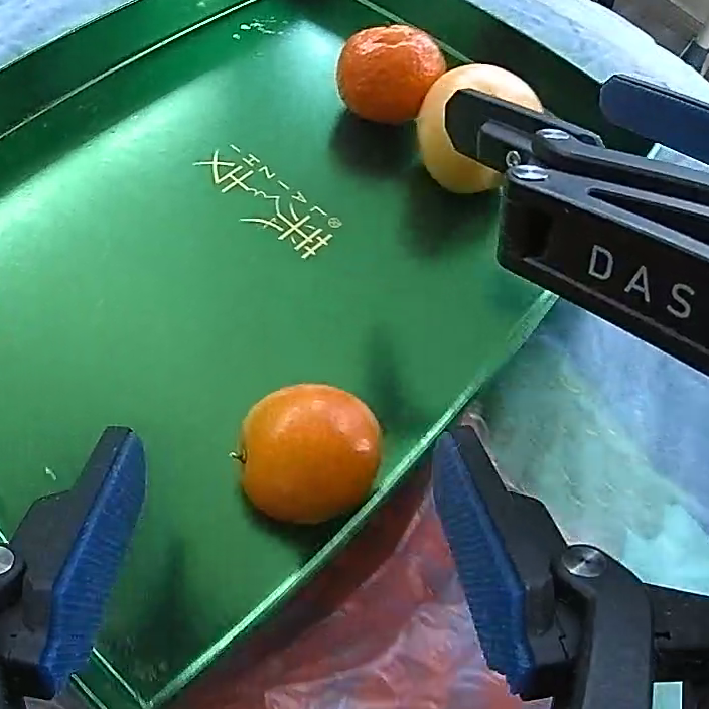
Operator: To tow the green tray near (165, 222) further from the centre of the photo, which side of it should the rope be tied to, left or right?
Robot: left
Operator: Should a person facing the camera turn right to look at the green tray near (165, 222)?
Robot: yes
